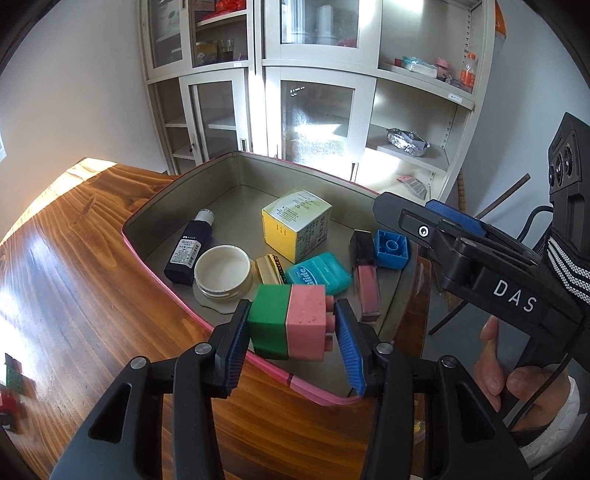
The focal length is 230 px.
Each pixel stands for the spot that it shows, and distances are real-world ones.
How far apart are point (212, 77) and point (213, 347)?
114.1 centimetres

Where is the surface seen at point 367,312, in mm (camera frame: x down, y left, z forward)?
(52, -61, 169)

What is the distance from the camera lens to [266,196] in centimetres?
29.2

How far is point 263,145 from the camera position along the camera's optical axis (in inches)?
38.56

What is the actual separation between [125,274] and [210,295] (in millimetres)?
125

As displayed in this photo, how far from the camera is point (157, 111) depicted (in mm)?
1089

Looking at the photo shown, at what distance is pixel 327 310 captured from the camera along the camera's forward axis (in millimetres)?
111

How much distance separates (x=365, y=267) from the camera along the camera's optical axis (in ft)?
0.64

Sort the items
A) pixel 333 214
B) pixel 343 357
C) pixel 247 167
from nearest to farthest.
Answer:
pixel 343 357 → pixel 333 214 → pixel 247 167

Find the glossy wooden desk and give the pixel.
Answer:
[84, 266]

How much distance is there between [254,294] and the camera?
193mm

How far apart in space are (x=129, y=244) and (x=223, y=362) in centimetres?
14.5

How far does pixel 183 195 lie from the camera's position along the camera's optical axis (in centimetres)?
23.6

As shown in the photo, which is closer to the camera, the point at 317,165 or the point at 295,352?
the point at 295,352

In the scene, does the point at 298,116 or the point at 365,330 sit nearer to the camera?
the point at 365,330

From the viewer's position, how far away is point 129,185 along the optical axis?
32.9cm

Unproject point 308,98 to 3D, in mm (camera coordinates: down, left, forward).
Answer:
(-575, -68, 742)

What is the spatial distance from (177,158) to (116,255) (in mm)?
1489
